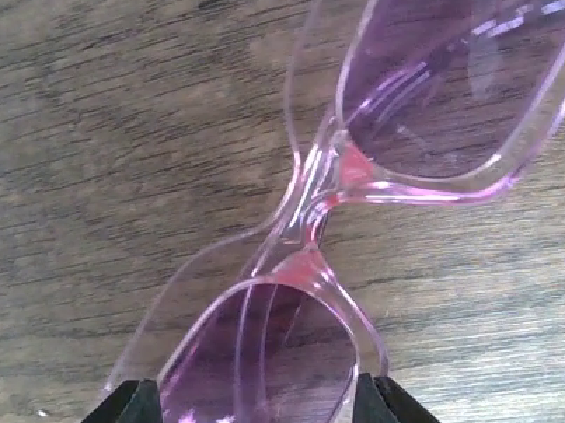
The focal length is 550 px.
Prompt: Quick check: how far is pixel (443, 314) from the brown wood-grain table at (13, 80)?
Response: Approximately 107 mm.

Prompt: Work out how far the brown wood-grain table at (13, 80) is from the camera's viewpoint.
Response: Approximately 117 mm.

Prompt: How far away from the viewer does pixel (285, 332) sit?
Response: Approximately 123 mm.

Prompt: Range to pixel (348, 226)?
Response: Approximately 119 mm.

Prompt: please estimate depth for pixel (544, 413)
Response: Approximately 122 mm.

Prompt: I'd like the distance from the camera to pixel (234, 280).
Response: Approximately 121 mm.

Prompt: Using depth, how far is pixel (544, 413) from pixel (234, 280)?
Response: Approximately 74 mm.

